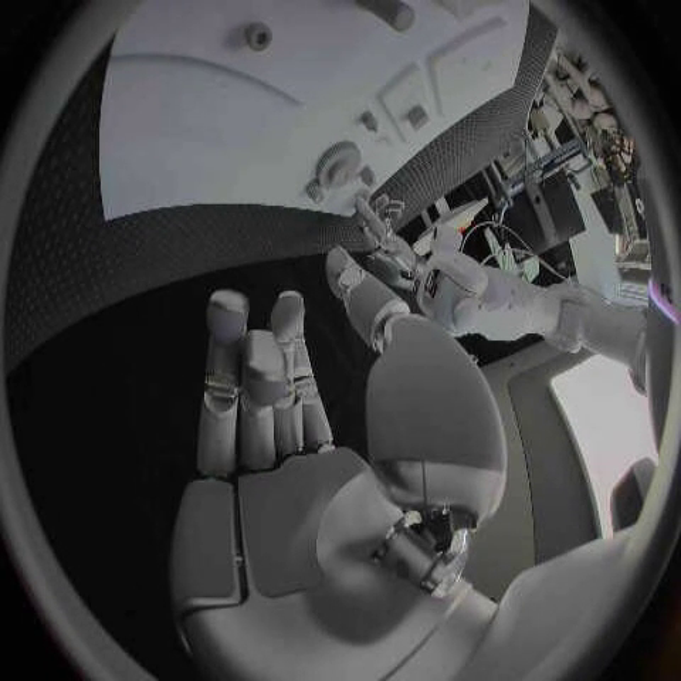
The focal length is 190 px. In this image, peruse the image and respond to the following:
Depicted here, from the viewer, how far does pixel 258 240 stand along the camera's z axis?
26.8 centimetres

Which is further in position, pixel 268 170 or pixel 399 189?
pixel 399 189

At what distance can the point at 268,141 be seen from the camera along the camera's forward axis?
13.0 centimetres

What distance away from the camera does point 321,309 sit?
83.3cm

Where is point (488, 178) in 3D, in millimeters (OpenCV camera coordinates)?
(1158, -982, 975)

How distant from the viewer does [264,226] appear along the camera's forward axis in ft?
0.805

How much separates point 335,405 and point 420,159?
0.690m

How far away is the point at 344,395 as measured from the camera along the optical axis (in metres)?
0.792

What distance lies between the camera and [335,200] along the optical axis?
0.954 ft

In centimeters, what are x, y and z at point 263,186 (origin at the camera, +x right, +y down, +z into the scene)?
(-8.1, -13.6, 17.7)

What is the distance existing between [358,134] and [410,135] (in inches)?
3.88

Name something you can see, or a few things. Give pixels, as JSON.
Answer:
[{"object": "board", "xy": [185, 115]}]

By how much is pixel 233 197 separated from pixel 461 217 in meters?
1.508

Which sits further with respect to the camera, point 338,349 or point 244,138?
point 338,349

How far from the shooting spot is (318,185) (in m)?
0.215

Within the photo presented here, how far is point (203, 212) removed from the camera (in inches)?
6.02

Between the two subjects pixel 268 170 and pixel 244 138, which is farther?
pixel 268 170

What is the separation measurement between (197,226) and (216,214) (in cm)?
2.3
